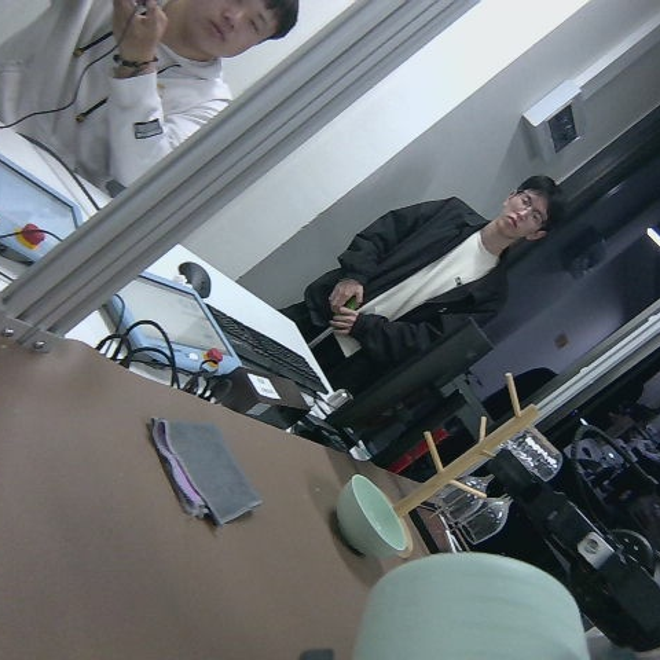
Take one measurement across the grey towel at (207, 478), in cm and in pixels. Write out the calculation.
True size ~ 12.4 cm
Opposite edges: (173, 421), (231, 518)
Size in pixels = sqrt((231 - 173)**2 + (518 - 421)**2) = 113 px
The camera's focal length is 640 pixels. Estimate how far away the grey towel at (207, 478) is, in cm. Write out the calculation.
Distance from the camera = focal length * true size / size in pixels = 640 * 12.4 / 113 = 70.2 cm
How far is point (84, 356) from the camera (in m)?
0.66
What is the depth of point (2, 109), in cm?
126.4
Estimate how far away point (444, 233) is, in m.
2.11
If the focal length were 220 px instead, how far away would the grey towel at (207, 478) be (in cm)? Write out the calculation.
Distance from the camera = focal length * true size / size in pixels = 220 * 12.4 / 113 = 24.1 cm
